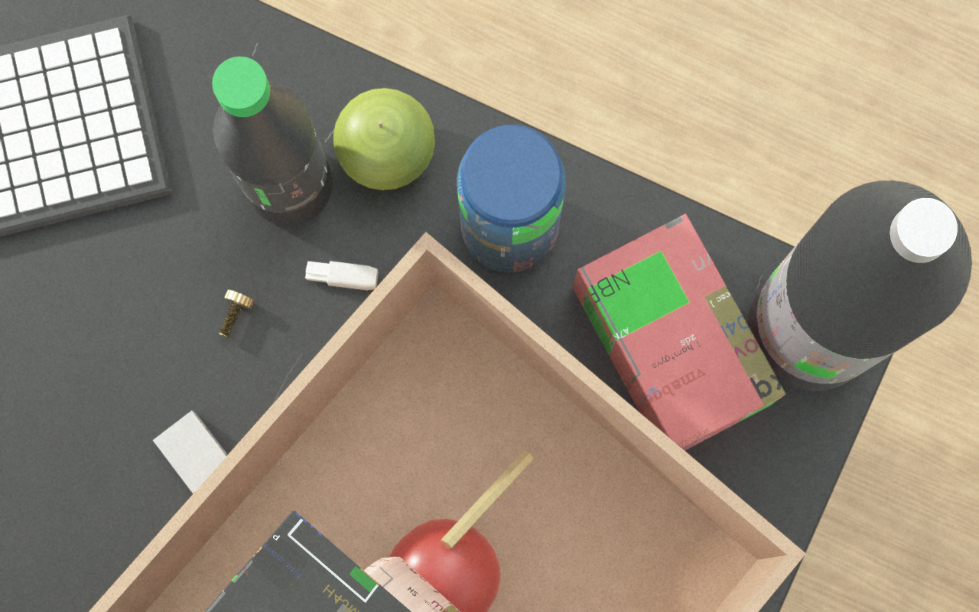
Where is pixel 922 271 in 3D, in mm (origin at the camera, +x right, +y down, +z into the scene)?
(223, -18, 870)

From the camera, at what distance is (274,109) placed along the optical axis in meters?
0.98

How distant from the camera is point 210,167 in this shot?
46.13 inches

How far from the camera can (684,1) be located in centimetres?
190.6

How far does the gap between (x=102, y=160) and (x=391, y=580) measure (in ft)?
1.22

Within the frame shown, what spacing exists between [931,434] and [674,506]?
0.78m

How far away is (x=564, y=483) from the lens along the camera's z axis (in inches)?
44.50

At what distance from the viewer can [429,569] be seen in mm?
1045

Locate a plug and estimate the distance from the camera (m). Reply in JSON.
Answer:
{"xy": [343, 275], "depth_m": 1.144}

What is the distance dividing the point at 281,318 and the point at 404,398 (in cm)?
10.1

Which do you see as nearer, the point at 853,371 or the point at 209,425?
the point at 853,371

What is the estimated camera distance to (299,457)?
1.13 meters

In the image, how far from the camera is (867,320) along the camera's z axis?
90.6 cm

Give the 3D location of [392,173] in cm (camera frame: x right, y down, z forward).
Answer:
(-6.4, -8.8, 112.0)

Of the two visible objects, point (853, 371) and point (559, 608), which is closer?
point (853, 371)

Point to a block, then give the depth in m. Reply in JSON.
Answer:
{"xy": [191, 450], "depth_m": 1.121}

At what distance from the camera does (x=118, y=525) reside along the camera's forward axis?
3.706 ft

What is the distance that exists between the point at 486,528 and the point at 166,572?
211 mm
